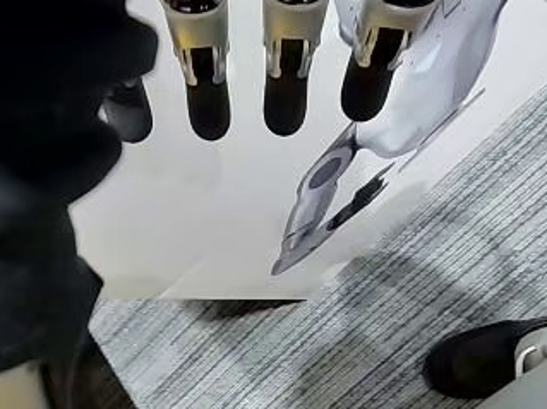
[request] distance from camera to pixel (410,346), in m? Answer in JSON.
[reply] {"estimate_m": 0.561}
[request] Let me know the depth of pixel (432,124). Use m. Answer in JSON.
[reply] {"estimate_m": 0.416}
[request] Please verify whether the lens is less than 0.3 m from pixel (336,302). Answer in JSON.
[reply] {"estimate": false}
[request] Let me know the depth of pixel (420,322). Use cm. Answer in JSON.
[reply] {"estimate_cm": 55.9}
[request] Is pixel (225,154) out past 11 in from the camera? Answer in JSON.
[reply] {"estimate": false}
